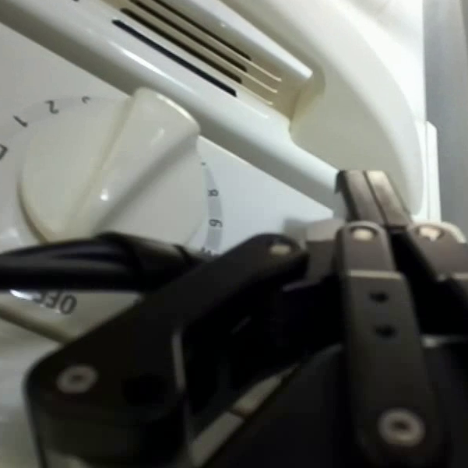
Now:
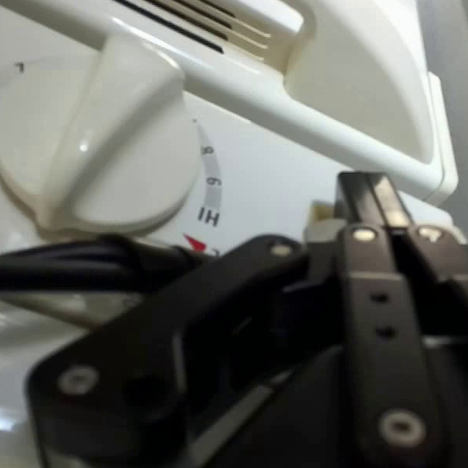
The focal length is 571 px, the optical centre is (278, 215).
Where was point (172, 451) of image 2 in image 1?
on the gripper
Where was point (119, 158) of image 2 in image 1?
[136, 202]
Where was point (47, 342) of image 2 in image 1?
hidden
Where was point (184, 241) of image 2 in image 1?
hidden
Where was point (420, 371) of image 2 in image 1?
on the gripper
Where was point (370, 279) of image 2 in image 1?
on the gripper
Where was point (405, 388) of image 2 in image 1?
on the gripper
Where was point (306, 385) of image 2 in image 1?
on the gripper
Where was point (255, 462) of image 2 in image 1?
on the gripper
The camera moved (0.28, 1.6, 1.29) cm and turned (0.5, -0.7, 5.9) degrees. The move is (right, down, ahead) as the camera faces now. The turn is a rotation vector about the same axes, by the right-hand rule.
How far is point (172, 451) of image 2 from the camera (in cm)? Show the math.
Same point in image 1: it moves with the camera, so can't triangulate
Estimated depth ≈ 7.9 cm
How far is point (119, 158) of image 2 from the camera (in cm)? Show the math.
Same point in image 1: (136, 202)
Lens distortion: small
Corrected for the turn = (136, 202) rotated by (-0.5, 0.7, -5.9) degrees = (143, 221)
Parallax in y = 221 − 158 = 63 px
Pixels from centre = 221 − 215 = 6 px
Depth = (focal length × move down − pixels from centre × move ahead) / parallax = (571 × 1.6 − 6 × 1.29) / 63 = (913.6 − 7.74) / 63 = 905.86 / 63 = 14.4 cm
